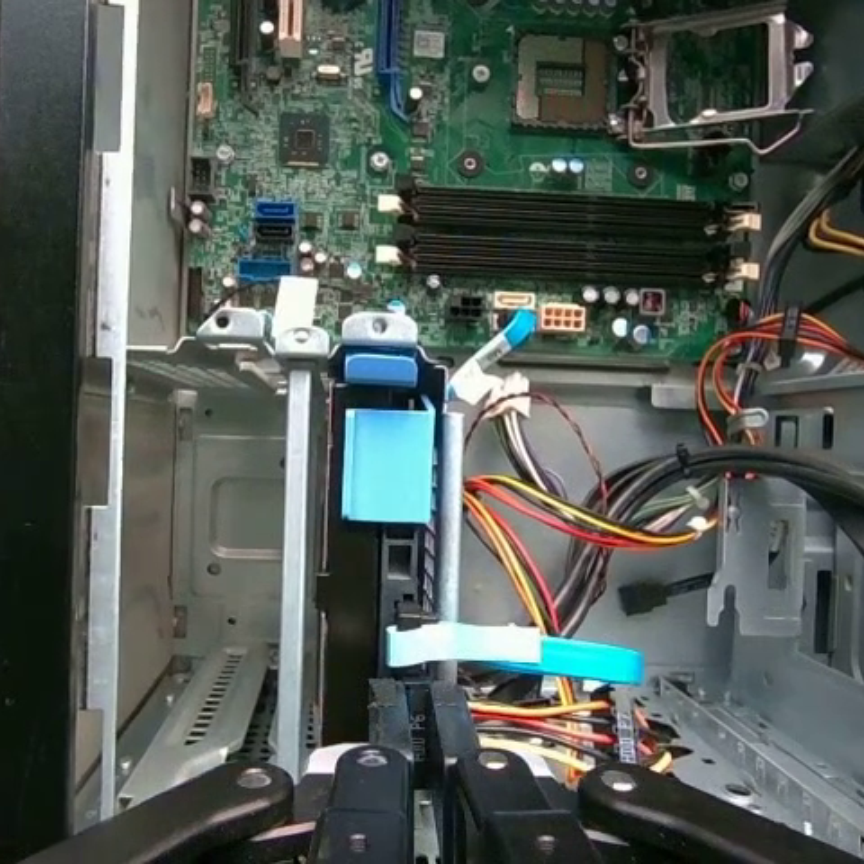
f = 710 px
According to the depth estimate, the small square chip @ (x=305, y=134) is 12.0 in from the camera.
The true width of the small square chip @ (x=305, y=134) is 0.8 in.
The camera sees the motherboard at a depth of 12.0 in.
